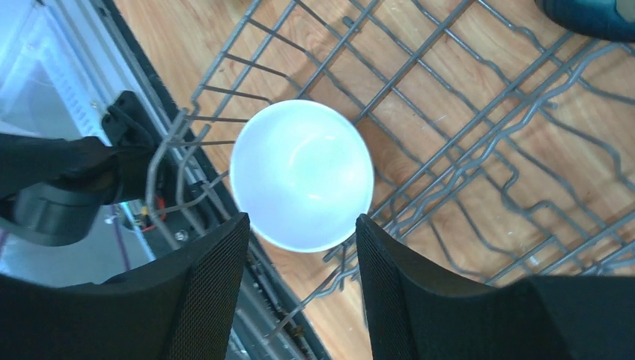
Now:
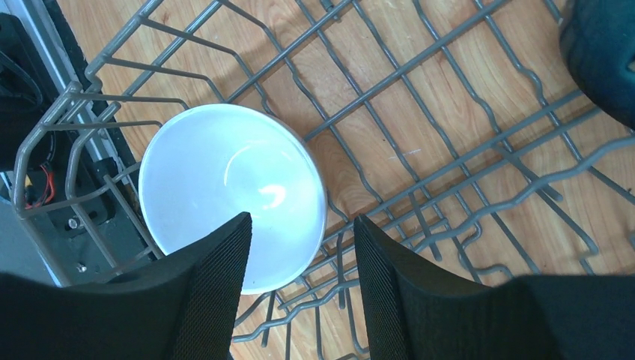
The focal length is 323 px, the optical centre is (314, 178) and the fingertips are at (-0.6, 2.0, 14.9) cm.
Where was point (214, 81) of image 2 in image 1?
[273, 100]
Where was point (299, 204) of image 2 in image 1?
[354, 182]
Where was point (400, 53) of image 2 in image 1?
[412, 43]
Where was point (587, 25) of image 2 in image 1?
out of view
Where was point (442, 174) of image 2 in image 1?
[469, 130]
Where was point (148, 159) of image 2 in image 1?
[234, 159]
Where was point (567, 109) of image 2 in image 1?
[567, 51]
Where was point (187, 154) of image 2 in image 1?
[262, 150]
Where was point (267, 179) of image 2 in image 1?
[327, 164]
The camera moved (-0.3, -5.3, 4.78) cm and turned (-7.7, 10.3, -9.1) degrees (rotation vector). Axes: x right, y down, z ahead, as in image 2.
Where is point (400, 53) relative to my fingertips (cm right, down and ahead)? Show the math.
Same point in image 1: (412, 43)
Lens distortion: small
With the camera's turn undone = (412, 43) rotated by (7.7, -10.3, 9.1) degrees = (379, 10)
Shift in y = 10 - 53 = -43 px
Pixels from centre = 10 - 178 = -168 px
Depth = (focal length * move down - pixels from centre * move ahead) / shift = (323 * (-5.3) - (-168) * 4.78) / (-43) = (-1711.9 - (-803.04)) / (-43) = -908.86 / (-43) = 21.1 cm
Right of the camera = (x - centre x) * depth / focal length = (400 - 314) * 21.1 / 323 = 5.6 cm
Down from the camera = (y - centre y) * depth / focal length = (53 - 178) * 21.1 / 323 = -8.2 cm
From the fingertips = (right, down, depth) - fingertips = (5.6, -8.2, 21.1) - (-0.6, 2.0, 14.9) = (6.2, -10.2, 6.2) cm
Between the fingers? no
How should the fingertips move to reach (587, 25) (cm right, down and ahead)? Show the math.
Same point in image 1: out of view, so can't triangulate
Depth: about 13.8 cm
Right of the camera: about 11.8 cm
Down from the camera: about -6.6 cm
From the fingertips = (right, down, depth) - fingertips = (11.8, -6.6, 13.8) - (-0.6, 2.0, 14.9) = (12.4, -8.6, -1.1) cm
Between the fingers? no
